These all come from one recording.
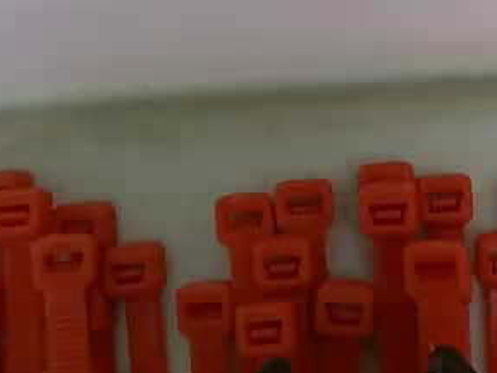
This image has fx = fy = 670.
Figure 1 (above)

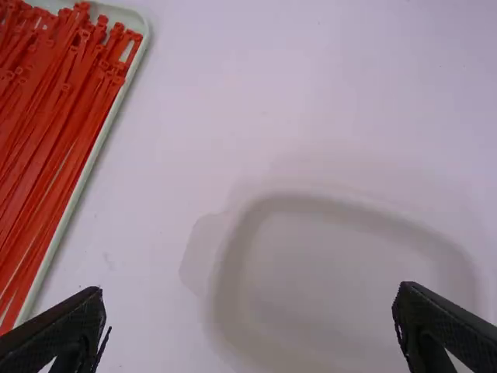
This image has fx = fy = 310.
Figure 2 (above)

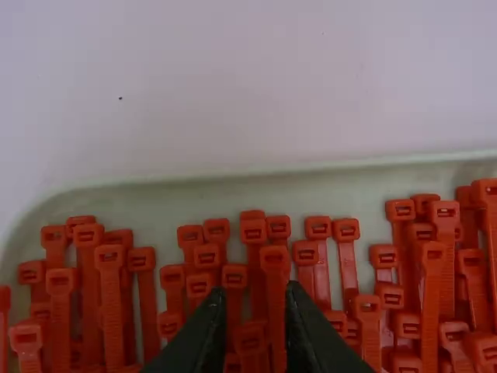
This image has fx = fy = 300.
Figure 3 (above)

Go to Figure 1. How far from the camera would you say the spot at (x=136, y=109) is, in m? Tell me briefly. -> Close to 0.121m.
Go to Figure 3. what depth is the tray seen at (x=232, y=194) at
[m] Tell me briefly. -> 0.119m or so.
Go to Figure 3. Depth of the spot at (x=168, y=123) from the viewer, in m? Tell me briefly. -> 0.128m, roughly.
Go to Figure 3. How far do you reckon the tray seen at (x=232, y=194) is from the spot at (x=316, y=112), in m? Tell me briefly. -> roughly 0.049m
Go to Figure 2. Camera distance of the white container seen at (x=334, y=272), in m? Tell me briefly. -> Depth: 0.253m.
